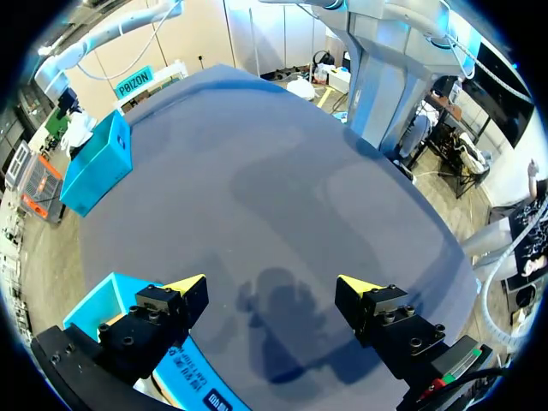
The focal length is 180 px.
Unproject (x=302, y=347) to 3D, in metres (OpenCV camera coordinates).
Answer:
(0.053, 0.243, 0.250)

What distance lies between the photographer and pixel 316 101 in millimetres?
1808

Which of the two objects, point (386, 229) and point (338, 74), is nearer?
point (386, 229)

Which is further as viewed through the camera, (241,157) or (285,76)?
(285,76)

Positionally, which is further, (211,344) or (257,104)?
(257,104)

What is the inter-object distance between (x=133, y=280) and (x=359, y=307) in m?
0.321

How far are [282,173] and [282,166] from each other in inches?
0.84

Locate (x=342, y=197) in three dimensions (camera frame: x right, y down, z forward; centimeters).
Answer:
(15.3, -2.7, 37.8)

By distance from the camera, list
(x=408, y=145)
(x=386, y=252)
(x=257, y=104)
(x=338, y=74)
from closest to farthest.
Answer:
(x=386, y=252)
(x=257, y=104)
(x=408, y=145)
(x=338, y=74)

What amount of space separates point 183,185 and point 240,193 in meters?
0.157

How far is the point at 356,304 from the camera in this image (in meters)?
0.077

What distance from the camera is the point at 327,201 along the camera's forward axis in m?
0.375

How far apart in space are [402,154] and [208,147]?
177.8 cm

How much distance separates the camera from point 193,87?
0.699 metres

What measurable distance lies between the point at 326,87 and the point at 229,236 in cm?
252.7

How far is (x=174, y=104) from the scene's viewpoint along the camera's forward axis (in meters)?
0.631

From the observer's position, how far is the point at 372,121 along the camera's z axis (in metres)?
0.661

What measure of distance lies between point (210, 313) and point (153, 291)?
0.274 m

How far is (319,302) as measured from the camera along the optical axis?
0.286 m

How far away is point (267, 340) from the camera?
260 millimetres

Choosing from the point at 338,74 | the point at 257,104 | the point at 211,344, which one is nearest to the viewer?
the point at 211,344

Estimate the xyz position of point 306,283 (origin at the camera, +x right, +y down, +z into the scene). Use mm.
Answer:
(61, 134, 304)

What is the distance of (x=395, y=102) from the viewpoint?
1.728 feet
